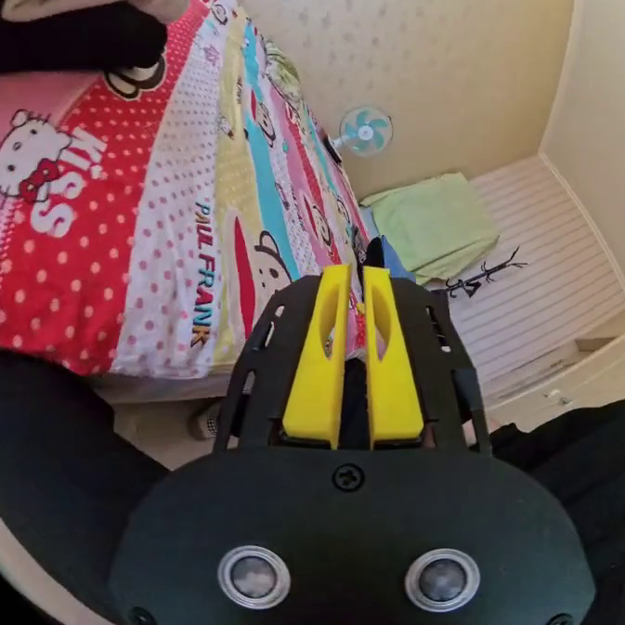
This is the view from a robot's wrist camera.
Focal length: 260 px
What's the z-distance of the point at (503, 218) from the camera? No need to be exact. 227 centimeters.
Compared with the point at (148, 253), is the point at (560, 123) farther from the camera? Yes.
Give me the range from the camera to the point at (420, 75). No need to be exact. 127 centimeters.
